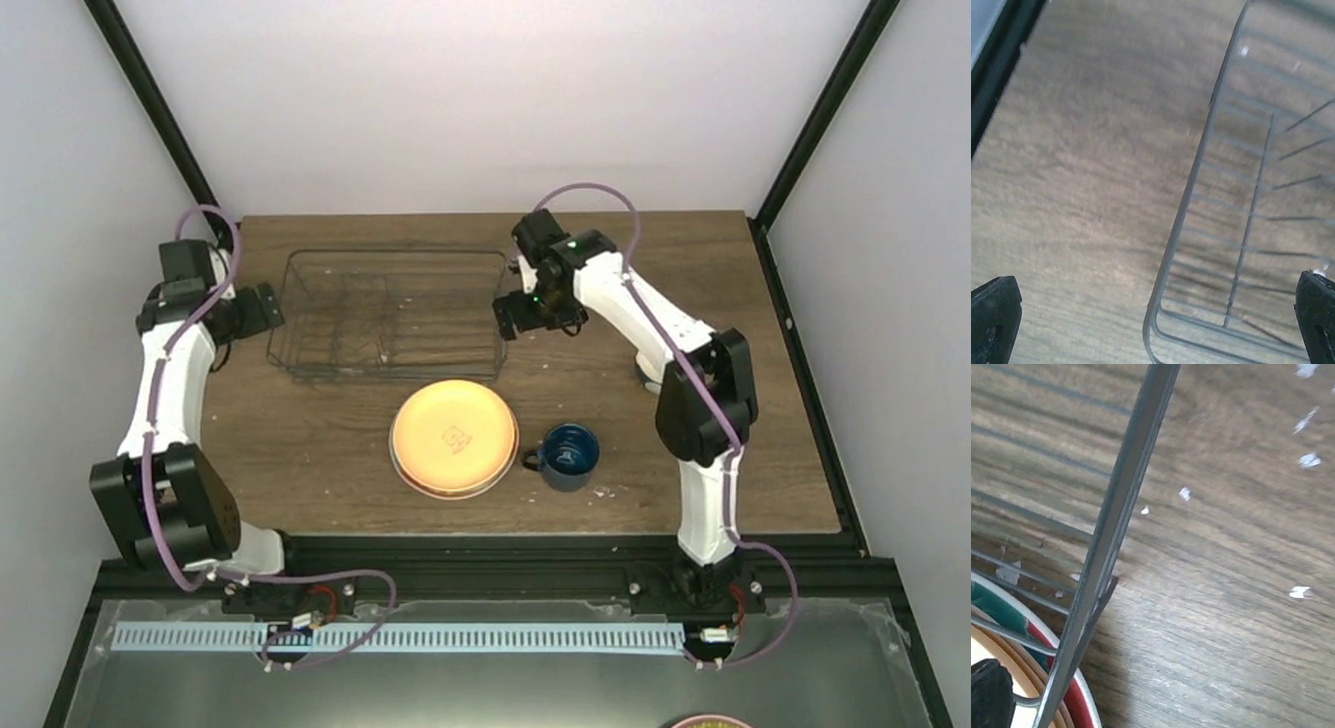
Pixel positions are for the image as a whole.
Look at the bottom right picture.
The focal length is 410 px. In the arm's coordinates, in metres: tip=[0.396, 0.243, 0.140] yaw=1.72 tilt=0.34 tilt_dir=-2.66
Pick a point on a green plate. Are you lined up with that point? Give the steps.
Green plate: at (1077, 725)
Spot straight below the gripper: (1227, 578)
Offset right in the picture ≈ -0.076 m
Offset up in the picture ≈ -0.077 m
Picture right, in the arm's axes = (cos(yaw), sin(yaw)) = (cos(1.72), sin(1.72)) = (-0.149, 0.989)
Picture up, in the arm's axes = (-sin(yaw), cos(yaw)) = (-0.989, -0.149)
Move = offset right × picture right + offset up × picture up = -0.076 × (-0.149, 0.989) + (-0.077) × (-0.989, -0.149) = (0.087, -0.064) m
New position = tip + move = (0.396, 0.243) + (0.087, -0.064) = (0.483, 0.179) m
Distance to move = √(0.087² + (-0.064)²) = 0.108 m
Lined up (within 0.02 m)? 0.108 ≥ 0.02, so no
